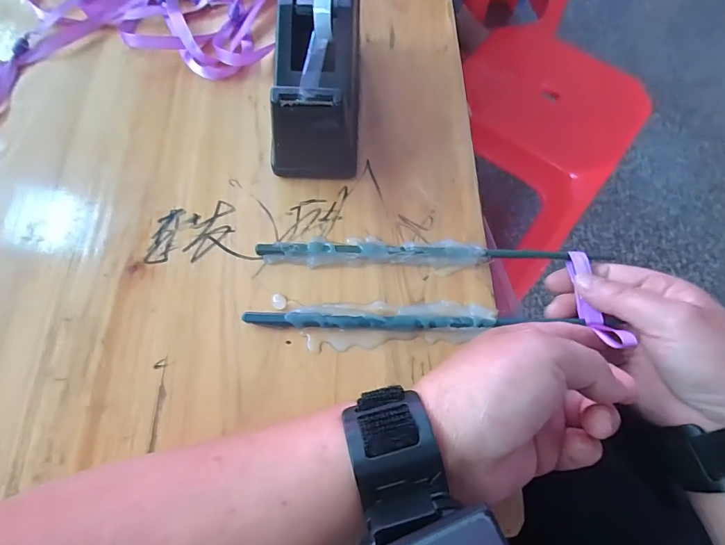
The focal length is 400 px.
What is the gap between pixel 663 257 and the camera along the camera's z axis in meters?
1.080

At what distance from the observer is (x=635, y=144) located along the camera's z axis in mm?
1216

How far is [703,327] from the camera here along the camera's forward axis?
21.3 centimetres

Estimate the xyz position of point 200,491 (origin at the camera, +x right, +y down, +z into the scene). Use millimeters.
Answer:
(-65, 88, 162)

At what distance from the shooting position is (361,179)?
29.7 centimetres

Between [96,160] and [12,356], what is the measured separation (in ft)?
0.467

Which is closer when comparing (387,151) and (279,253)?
(279,253)

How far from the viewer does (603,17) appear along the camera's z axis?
148.2 centimetres

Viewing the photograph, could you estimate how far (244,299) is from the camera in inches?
10.18

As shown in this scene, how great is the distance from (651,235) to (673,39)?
825mm

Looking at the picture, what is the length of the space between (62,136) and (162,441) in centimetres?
23.8

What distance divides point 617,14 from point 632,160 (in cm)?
69.8

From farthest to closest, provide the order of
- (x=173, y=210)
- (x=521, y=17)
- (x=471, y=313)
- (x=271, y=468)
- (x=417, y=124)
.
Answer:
(x=521, y=17), (x=417, y=124), (x=173, y=210), (x=471, y=313), (x=271, y=468)

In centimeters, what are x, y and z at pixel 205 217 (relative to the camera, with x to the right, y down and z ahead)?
(-11.0, -3.8, 28.2)

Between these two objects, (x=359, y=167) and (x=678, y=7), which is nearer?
(x=359, y=167)

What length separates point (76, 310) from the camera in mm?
251

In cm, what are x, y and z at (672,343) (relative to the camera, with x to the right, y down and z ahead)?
(16.6, 3.8, 21.6)

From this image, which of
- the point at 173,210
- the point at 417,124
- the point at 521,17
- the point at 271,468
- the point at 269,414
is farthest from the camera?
the point at 521,17

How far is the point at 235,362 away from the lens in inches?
9.57

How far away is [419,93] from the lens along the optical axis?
1.089 ft

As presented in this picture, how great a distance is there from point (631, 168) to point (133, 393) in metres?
1.365

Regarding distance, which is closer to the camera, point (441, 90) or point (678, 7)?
point (441, 90)

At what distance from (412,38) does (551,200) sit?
42.8 cm
